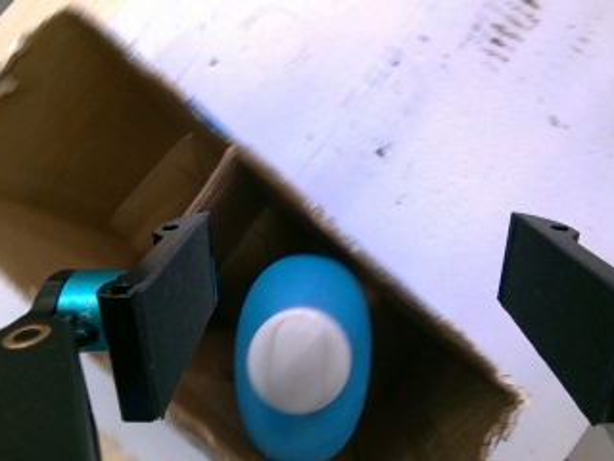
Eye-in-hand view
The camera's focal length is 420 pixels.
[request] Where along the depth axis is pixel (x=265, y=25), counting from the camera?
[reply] 34.4 cm
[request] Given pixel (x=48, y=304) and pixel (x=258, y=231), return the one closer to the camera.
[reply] pixel (x=48, y=304)
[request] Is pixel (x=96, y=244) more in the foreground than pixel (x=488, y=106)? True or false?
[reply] true
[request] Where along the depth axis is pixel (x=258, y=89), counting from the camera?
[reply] 34.0 cm
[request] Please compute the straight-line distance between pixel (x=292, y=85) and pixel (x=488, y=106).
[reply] 16.0 cm
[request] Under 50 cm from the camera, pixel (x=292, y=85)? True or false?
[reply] true
